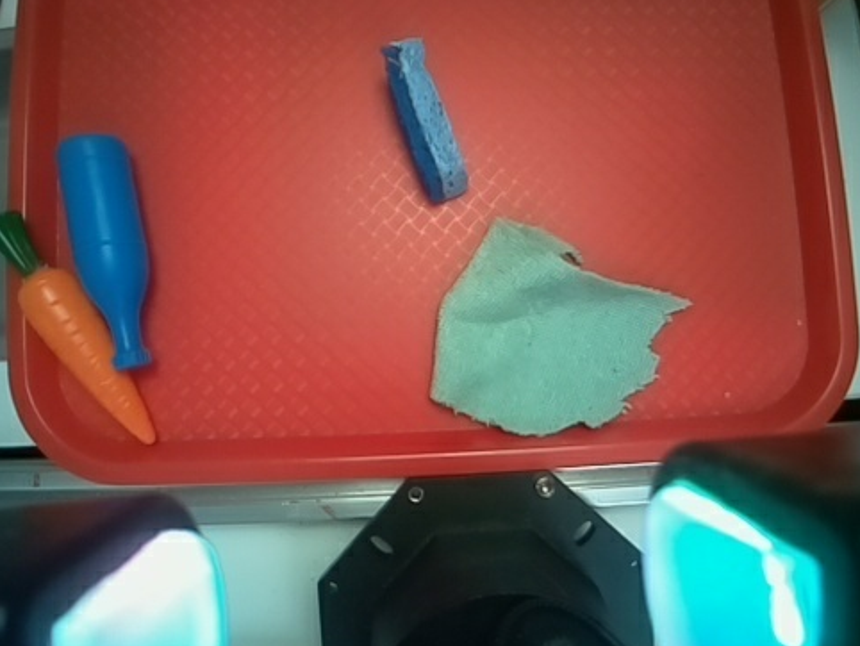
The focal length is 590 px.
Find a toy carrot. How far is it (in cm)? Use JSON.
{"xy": [81, 345], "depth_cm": 26.0}
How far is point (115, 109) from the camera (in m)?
0.285
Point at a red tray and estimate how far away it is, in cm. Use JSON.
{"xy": [716, 118], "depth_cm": 29.4}
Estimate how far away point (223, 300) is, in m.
0.281
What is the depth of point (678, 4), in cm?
29.7
